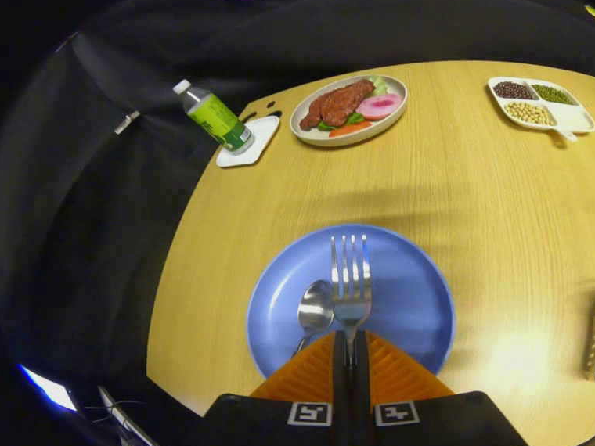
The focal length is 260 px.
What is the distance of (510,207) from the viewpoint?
19.4 centimetres

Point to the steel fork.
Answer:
(351, 276)

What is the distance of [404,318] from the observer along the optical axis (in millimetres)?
197

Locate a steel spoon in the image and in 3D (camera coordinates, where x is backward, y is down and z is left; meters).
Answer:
(315,308), at (-0.236, 0.095, -0.014)

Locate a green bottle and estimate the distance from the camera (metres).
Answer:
[215,116], 0.417 metres

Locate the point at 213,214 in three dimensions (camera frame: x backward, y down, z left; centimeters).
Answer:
(-44.5, -2.0, 15.2)

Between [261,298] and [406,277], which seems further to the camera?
[261,298]

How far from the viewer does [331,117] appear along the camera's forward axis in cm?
37.5

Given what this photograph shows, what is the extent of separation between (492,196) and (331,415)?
27.0 centimetres

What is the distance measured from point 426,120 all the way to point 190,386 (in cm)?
58.1

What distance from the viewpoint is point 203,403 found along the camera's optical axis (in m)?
0.269

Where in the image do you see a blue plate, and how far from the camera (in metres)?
(410, 296), 0.202 metres

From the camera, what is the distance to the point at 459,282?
192 mm

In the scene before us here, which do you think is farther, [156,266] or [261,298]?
[156,266]

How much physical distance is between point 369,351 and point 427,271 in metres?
0.121

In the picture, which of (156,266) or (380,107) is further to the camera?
(156,266)

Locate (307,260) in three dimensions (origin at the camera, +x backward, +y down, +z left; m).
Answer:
(-0.274, 0.047, -0.010)

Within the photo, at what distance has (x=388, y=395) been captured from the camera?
6.9cm

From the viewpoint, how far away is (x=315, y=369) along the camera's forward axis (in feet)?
0.312

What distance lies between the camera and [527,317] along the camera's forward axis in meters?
0.138

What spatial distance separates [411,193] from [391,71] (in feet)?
1.258
